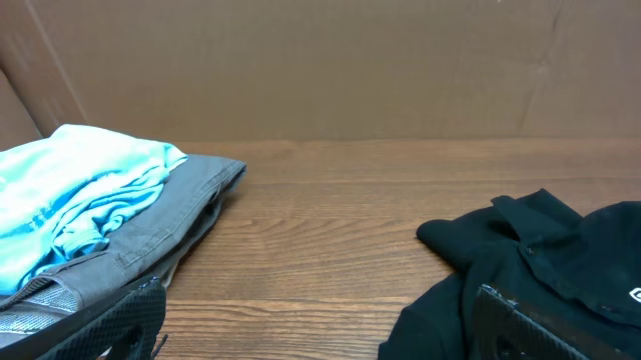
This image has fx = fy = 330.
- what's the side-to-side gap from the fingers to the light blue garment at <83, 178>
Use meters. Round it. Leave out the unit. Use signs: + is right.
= -0.23
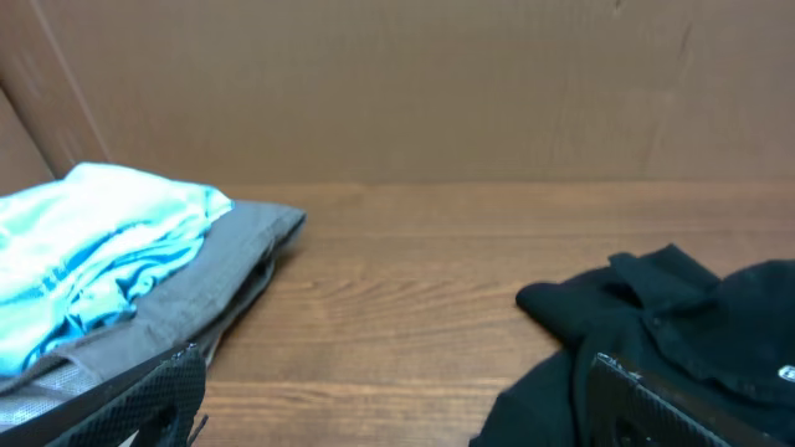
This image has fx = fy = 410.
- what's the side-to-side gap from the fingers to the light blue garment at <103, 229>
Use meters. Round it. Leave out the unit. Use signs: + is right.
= -0.23
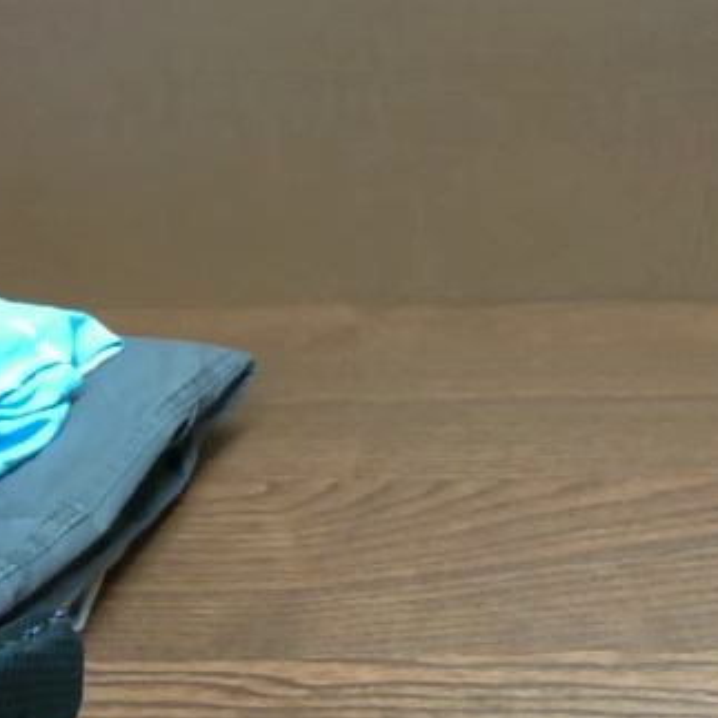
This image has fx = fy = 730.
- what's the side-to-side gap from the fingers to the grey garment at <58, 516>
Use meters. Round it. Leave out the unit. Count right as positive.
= -0.15
